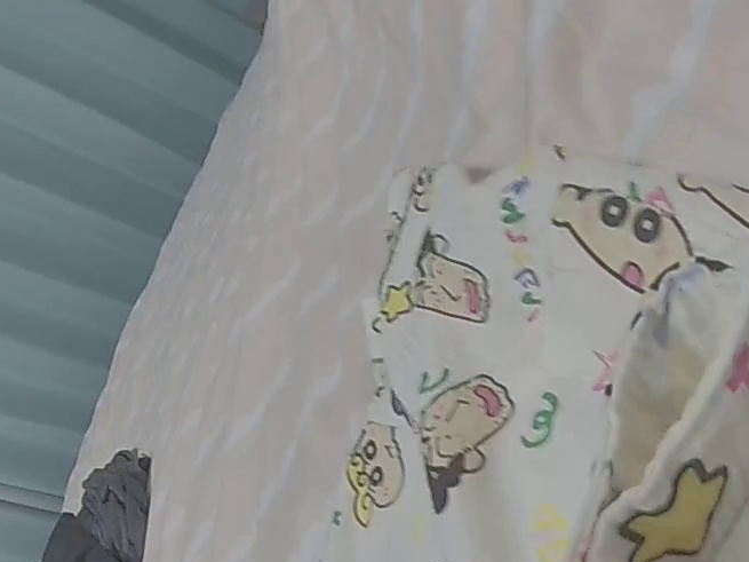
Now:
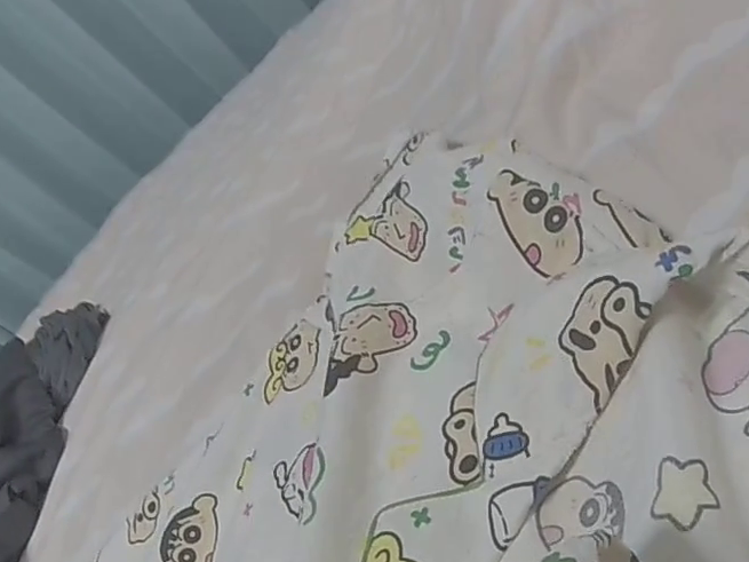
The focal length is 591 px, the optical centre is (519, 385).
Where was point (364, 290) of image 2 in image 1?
[436, 374]
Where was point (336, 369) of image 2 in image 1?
[440, 477]
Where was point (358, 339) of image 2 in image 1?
[452, 434]
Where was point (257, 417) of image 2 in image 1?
[358, 544]
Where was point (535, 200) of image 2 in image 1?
[614, 210]
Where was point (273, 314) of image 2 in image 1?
[330, 419]
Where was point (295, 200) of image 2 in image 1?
[303, 286]
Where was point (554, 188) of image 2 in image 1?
[631, 189]
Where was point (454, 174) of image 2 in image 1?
[499, 208]
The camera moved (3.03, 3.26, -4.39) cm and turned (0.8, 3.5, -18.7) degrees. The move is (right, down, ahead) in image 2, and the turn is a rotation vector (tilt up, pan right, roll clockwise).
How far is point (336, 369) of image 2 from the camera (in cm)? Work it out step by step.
Match in image 1: (440, 477)
Lens distortion: small
With the camera's turn undone = (440, 477) rotated by (-0.8, -3.5, 18.7) degrees = (376, 450)
Parallax in y = 450 − 369 = 81 px
Pixels from centre = 450 − 385 = 65 px
Depth = (focal length × move down − pixels from centre × move ahead) / parallax = (591 × 3.26 − 65 × (-4.39)) / 81 = (1926.66 − (-285.35)) / 81 = 2212.01 / 81 = 27.3 cm
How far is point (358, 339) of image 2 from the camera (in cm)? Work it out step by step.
Match in image 1: (452, 434)
Lens distortion: small
With the camera's turn undone = (452, 434) rotated by (-0.8, -3.5, 18.7) degrees = (402, 412)
Parallax in y = 412 − 339 = 73 px
Pixels from centre = 412 − 385 = 27 px
Depth = (focal length × move down − pixels from centre × move ahead) / parallax = (591 × 3.26 − 27 × (-4.39)) / 73 = (1926.66 − (-118.53)) / 73 = 2045.19 / 73 = 28.0 cm
